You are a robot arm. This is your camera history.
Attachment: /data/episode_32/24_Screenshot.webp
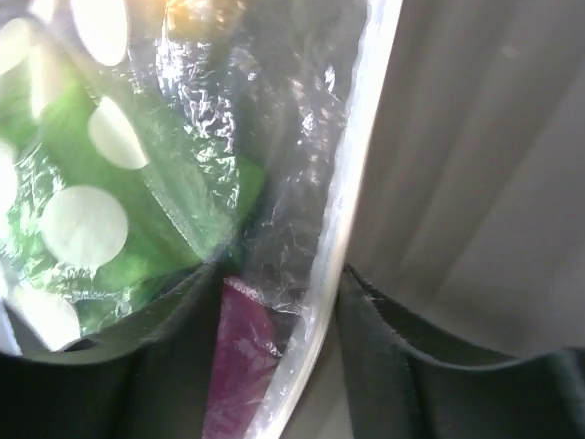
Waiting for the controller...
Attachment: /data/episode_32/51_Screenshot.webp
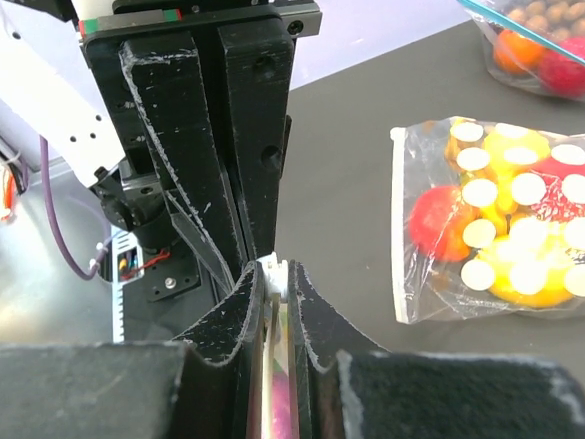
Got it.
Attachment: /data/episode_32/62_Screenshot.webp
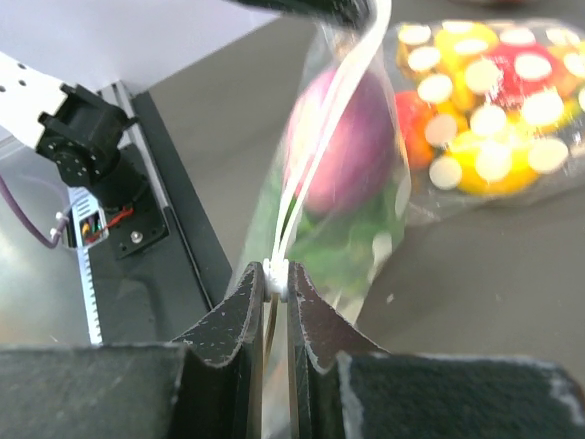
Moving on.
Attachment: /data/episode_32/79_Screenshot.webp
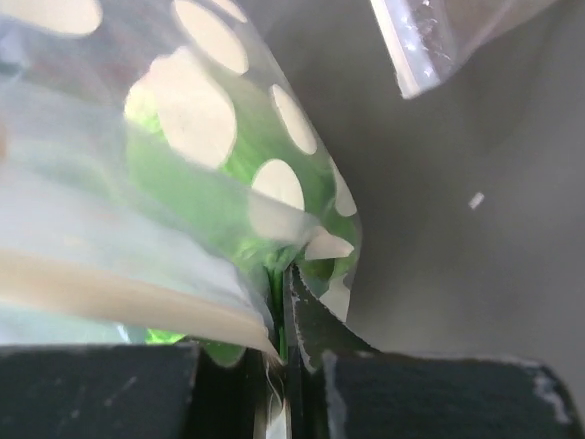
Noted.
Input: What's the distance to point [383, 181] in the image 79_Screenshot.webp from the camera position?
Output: 8.2 in
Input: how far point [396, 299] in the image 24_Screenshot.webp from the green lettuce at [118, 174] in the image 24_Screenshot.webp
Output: 4.5 in
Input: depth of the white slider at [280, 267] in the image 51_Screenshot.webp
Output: 5.3 in
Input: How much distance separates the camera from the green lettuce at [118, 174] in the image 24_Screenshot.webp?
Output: 5.6 in
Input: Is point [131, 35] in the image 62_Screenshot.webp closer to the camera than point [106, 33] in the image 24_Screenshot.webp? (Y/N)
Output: N
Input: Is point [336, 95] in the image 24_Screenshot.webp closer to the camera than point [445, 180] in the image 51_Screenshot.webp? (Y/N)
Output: Y
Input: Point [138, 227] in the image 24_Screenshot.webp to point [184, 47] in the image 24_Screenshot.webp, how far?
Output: 2.9 in
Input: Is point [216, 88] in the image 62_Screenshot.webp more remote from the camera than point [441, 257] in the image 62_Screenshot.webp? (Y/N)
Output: Y
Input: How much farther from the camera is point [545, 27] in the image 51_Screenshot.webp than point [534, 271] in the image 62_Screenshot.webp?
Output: 7.5 in
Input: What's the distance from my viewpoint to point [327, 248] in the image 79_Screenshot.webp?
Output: 6.0 in
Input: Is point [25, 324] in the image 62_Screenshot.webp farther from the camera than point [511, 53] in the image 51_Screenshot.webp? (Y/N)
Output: N
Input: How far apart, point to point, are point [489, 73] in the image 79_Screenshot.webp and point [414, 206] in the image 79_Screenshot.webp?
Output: 2.7 in
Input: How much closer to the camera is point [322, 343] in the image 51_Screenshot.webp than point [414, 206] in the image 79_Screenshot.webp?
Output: 4.8 in
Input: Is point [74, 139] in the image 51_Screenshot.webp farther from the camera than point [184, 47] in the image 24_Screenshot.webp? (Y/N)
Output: Y
